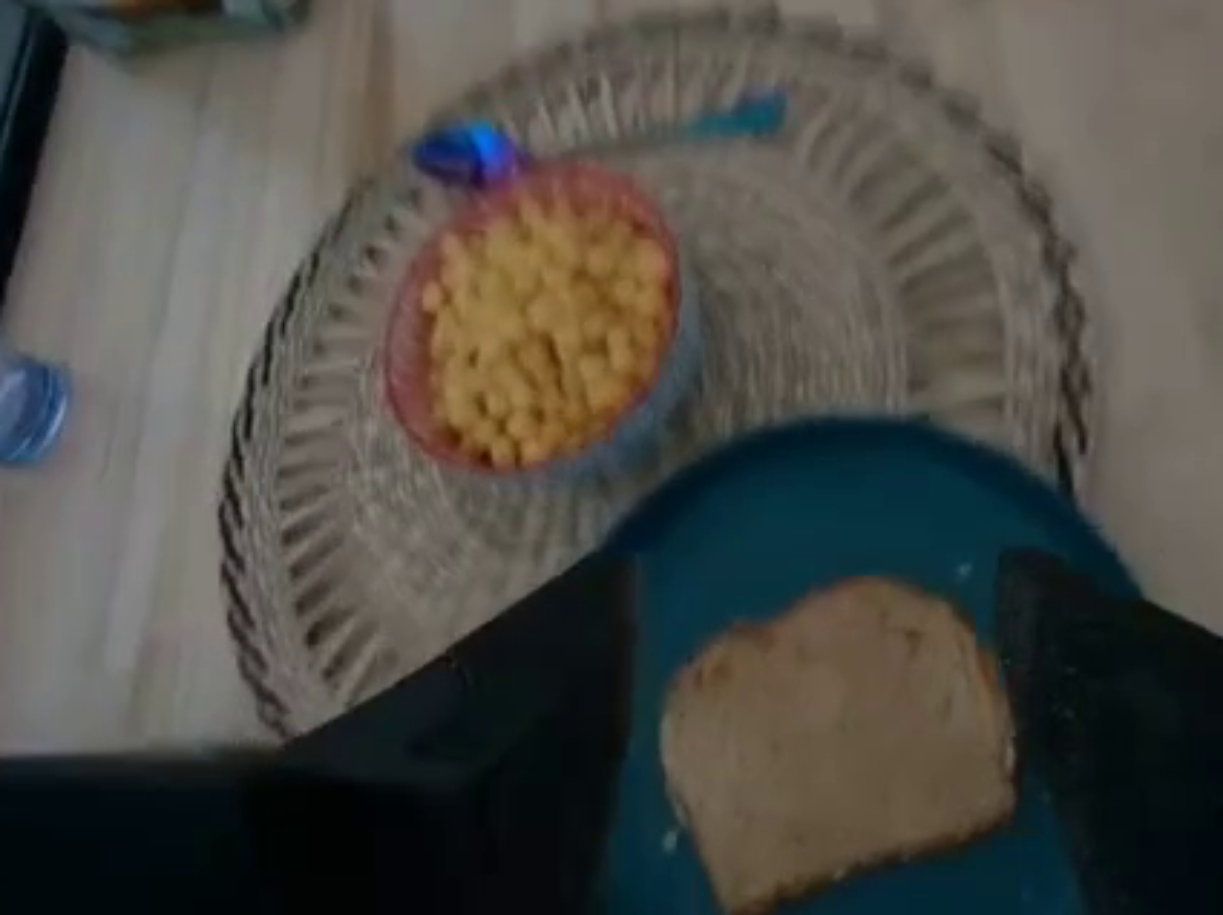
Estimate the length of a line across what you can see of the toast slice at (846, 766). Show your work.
Physical span ≈ 8.3 cm
Edge pixels: (789, 607), (880, 862)
Apparent span = √((880 − 789)² + (862 − 607)²) = 271 px
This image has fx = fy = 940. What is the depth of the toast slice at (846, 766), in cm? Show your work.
Distance = focal length × physical span / apparent span = 940 × 8.3 / 271 = 28.8 cm
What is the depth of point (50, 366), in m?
0.50
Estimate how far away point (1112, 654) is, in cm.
8.0
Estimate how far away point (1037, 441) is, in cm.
31.7
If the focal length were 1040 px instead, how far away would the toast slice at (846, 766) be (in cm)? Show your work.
Distance = focal length × physical span / apparent span = 1040 × 8.3 / 271 = 31.9 cm
